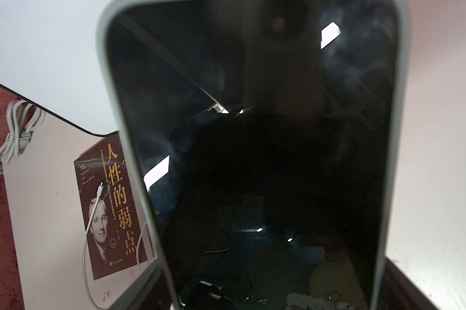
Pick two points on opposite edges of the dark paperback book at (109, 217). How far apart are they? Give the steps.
Real span ≈ 20.8 cm
Opposite edges: (94, 145), (120, 270)
Apparent span = √((120 − 94)² + (270 − 145)²) = 128 px
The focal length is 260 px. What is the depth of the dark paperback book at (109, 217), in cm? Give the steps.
Distance = focal length × real span / apparent span = 260 × 20.8 / 128 = 42.2 cm
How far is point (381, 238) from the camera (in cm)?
8.0
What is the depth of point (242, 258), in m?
0.085
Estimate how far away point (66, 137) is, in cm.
53.5
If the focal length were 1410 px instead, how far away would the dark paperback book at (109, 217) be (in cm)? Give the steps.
Distance = focal length × real span / apparent span = 1410 × 20.8 / 128 = 229.1 cm
